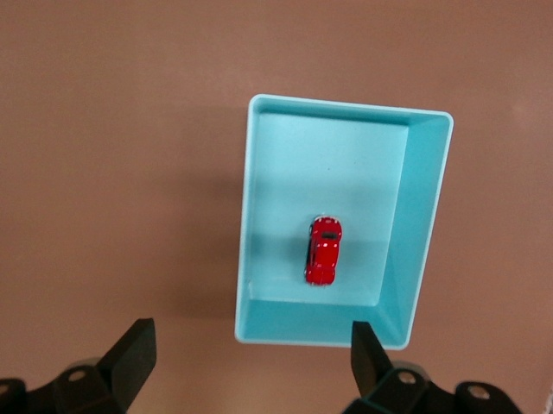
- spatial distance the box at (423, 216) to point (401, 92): 179 mm
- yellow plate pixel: Not in this picture
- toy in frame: Yes
